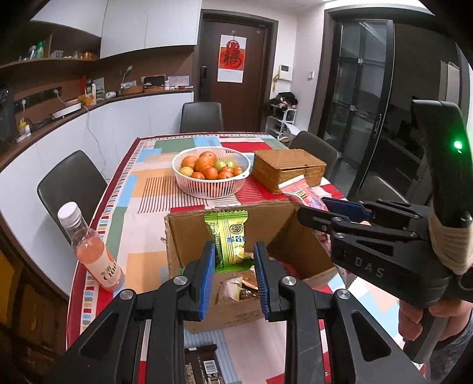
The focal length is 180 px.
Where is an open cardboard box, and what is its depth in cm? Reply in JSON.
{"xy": [231, 307], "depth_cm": 16.8}
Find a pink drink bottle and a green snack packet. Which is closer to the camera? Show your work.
Pink drink bottle: at (91, 248), depth ≈ 21.9 cm
Green snack packet: at (228, 235), depth ≈ 11.9 cm
Compare the depths: 11.9 < 21.9
Closer to the camera: green snack packet
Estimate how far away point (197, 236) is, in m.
0.297
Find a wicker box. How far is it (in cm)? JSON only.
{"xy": [288, 169], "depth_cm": 55.6}
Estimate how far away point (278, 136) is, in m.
2.061
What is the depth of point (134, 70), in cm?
141.5
